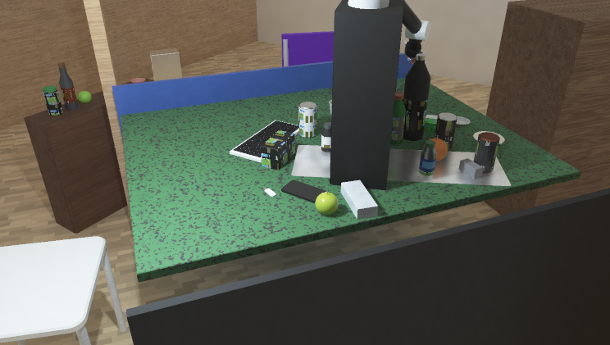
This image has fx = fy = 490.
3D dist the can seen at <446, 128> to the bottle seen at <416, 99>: 0.5 feet
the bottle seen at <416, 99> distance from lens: 5.6 feet
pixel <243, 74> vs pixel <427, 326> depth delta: 3.0 feet
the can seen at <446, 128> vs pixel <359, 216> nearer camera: Pixel <359, 216>
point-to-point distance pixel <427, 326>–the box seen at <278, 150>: 2.3 feet
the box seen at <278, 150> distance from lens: 5.1 feet
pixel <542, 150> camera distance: 5.7 feet
